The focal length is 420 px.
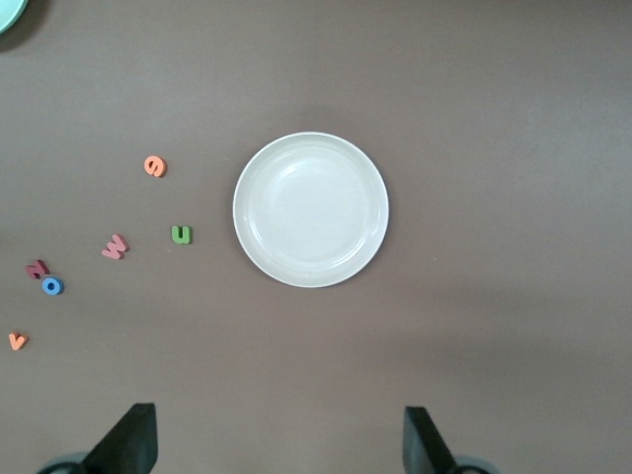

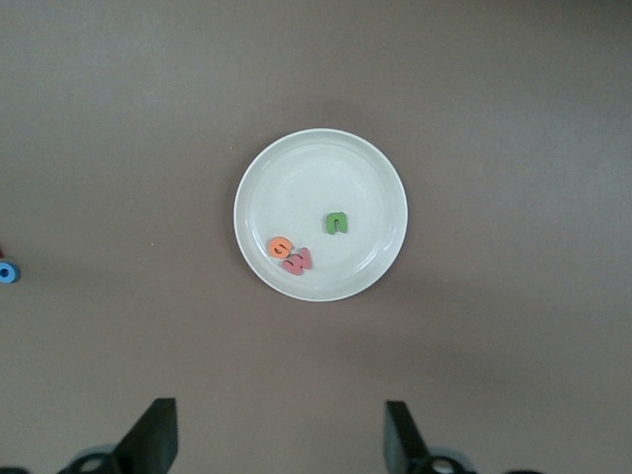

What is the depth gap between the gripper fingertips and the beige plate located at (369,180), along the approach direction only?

About 33.7 centimetres.

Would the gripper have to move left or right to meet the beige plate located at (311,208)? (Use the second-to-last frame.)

Right.

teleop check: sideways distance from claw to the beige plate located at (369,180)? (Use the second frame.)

8.0 centimetres to the right.

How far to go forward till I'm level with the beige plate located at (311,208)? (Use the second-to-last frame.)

About 40.4 centimetres.

